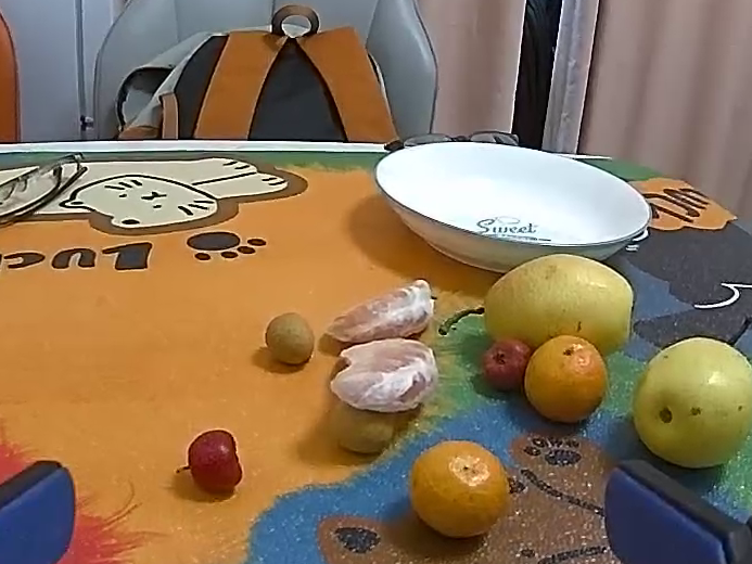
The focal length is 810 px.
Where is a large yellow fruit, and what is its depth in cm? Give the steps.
Location: (547, 298)
Opposite edges: (485, 298), (631, 307)
Size in the image = √((631 − 485)² + (307 − 298)²) = 146 px
Physical size ≈ 7.7 cm
Distance = focal length × physical size / size in the image = 810 × 7.7 / 146 = 42.7 cm
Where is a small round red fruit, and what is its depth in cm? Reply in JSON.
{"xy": [216, 464], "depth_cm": 31.9}
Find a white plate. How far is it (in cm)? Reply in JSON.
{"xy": [493, 205], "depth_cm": 61.8}
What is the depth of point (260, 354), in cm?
42.7
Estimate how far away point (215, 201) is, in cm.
61.9
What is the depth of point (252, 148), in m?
0.737
